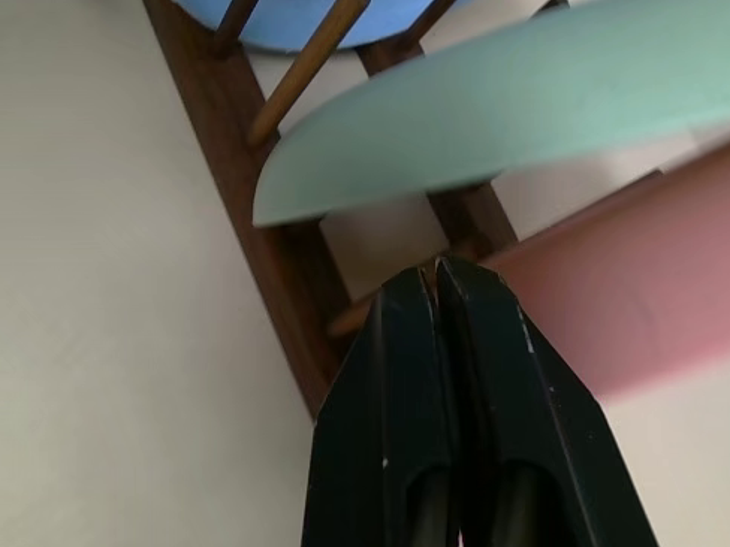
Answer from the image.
The picture puts the pink plate at x=681, y=268 at a depth of 4.0 inches.
The straight-line distance between the pink plate at x=681, y=268 and the point at x=284, y=111 is 5.2 inches.
In camera coordinates, the point at x=413, y=302 has a depth of 3.1 inches.
Looking at the point at x=284, y=111 and the point at x=189, y=133, the camera sits closer to the point at x=284, y=111.
For the point at x=623, y=326 versus the point at x=150, y=242, the deeper object is the point at x=150, y=242.
The point at x=258, y=305 is at a depth of 8.6 inches.
The distance between the lens and the point at x=287, y=399 is 8.3 inches.
